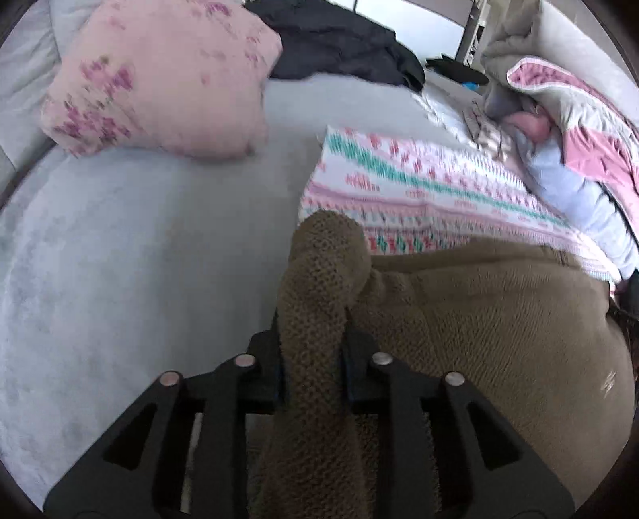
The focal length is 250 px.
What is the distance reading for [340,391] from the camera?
7.4 centimetres

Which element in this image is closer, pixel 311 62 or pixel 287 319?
pixel 287 319

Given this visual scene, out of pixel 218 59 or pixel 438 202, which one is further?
pixel 438 202

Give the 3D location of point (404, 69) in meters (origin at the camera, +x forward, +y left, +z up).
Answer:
(0.450, -0.214, 0.464)

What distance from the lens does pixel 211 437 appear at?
1.75 inches

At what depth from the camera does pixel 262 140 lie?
0.711ft

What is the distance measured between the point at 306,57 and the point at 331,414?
54.2 centimetres

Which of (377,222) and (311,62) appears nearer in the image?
(377,222)

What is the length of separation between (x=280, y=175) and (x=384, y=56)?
0.486m

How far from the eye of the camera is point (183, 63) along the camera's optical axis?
0.446 feet

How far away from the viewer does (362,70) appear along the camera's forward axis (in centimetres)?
42.5

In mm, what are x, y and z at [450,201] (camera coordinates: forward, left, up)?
(239, -143, 62)

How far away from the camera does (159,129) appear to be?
0.149 meters

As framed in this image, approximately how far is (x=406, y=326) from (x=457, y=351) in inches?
1.31

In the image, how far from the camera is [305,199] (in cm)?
18.6

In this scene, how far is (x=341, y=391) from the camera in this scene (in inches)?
2.90

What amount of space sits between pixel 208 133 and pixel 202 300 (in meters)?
0.135
